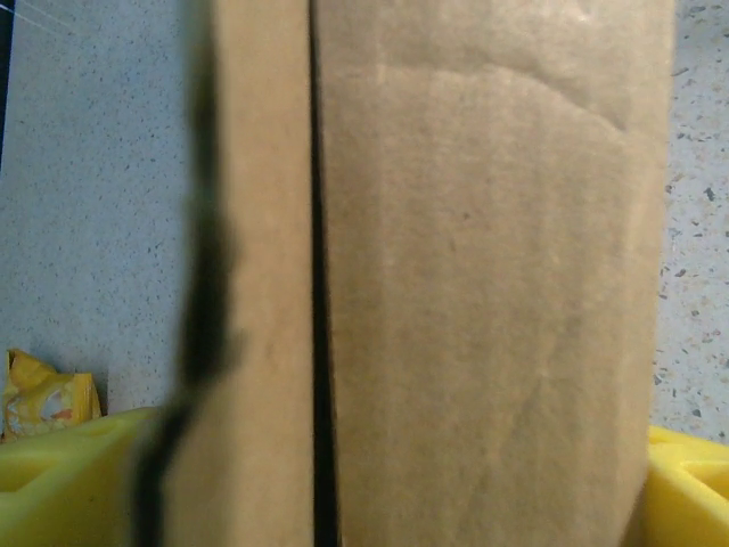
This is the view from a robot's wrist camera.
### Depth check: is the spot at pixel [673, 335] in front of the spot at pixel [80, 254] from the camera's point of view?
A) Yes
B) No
A

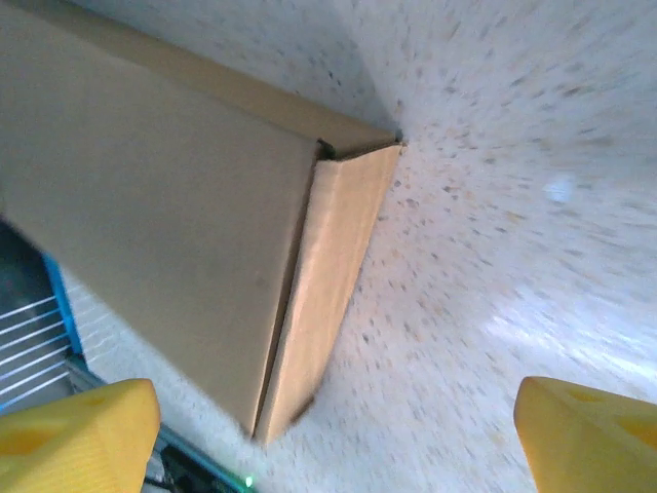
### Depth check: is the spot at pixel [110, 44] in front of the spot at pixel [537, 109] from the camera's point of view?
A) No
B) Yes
A

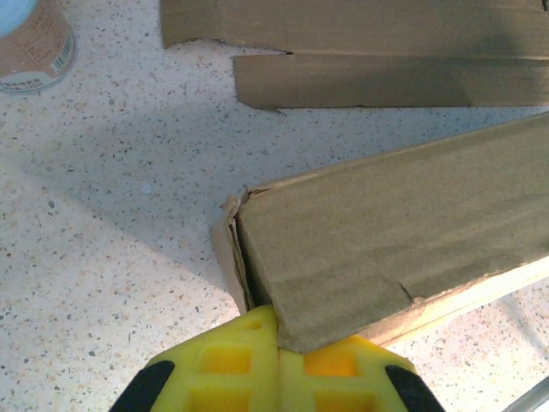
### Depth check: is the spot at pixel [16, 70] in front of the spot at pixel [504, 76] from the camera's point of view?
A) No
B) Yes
B

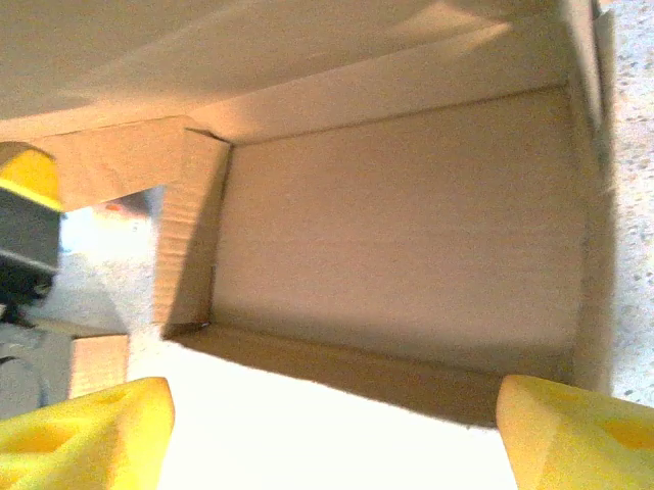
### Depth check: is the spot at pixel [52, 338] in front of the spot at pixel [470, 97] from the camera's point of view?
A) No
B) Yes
A

